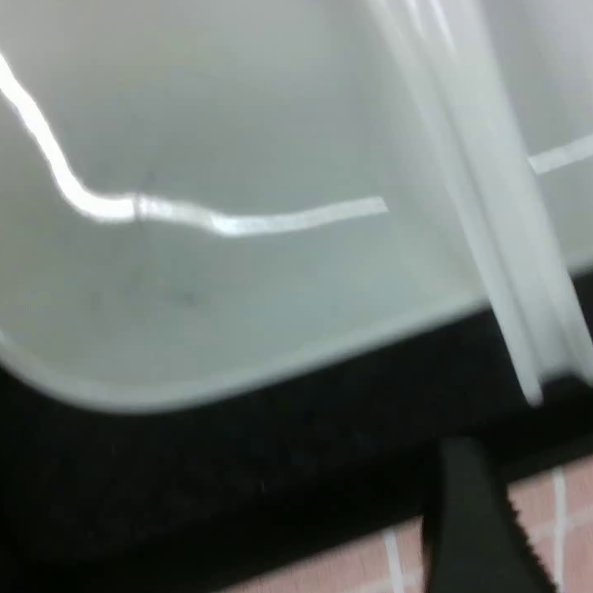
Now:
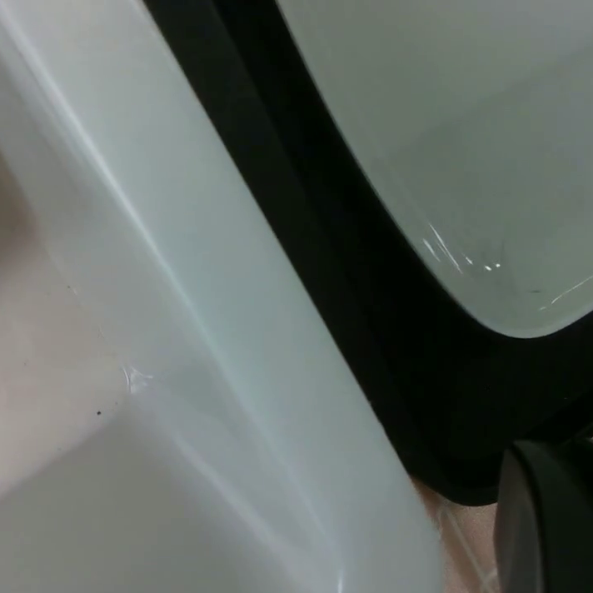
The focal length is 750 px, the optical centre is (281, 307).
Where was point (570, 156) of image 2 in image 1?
[355, 28]
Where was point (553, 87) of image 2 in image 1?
out of view
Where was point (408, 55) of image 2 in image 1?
out of view
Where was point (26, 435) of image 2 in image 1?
out of view
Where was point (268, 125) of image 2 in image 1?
out of view
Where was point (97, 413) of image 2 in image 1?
out of view
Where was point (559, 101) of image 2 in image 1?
out of view
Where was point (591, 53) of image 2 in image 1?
out of view
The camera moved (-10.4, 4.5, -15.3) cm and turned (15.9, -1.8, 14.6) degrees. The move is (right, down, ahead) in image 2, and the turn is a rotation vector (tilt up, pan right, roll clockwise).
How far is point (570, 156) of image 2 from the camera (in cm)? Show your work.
Match in image 1: (355, 28)
Lens distortion: small
Without the rotation = (355, 28) rotated by (-15.9, 1.8, -14.6) degrees = (330, 234)
Shift in x = 330 - 570 = -240 px
Pixels from centre = 330 - 281 = 49 px
Depth = (focal length * move right - pixels from centre * move ahead) / shift = (750 * (-10.4) - 49 * (-15.3)) / (-240) = (-7800 - (-749.7)) / (-240) = -7050.3 / (-240) = 29.4 cm
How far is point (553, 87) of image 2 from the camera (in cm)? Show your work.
Match in image 1: out of view, so can't triangulate
Depth ~ 29.2 cm
